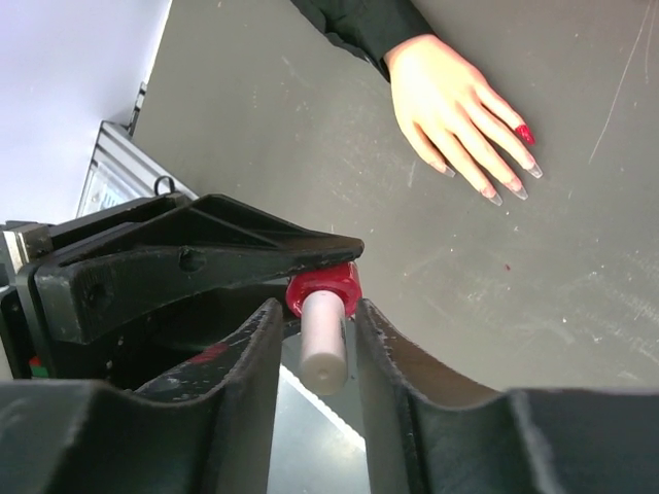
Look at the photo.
From the viewpoint of this photo, point (x=37, y=136) is 60.5 centimeters away.
From the viewpoint of this photo, point (x=207, y=219) is 17.4 centimeters away.
From the viewpoint of this photo, point (x=514, y=142) is 35.6 centimeters away.
From the viewpoint of this photo, point (x=540, y=234) is 37.3 centimeters away.
From the viewpoint of this photo, point (x=145, y=155) is 63.1 centimeters away.
From the viewpoint of this photo, point (x=441, y=24) is 39.8 centimeters away.
From where the picture was taken, point (x=347, y=67) is about 45.1 centimeters away.
Between point (x=514, y=142) and point (x=347, y=67), the distance is 20.4 centimeters.
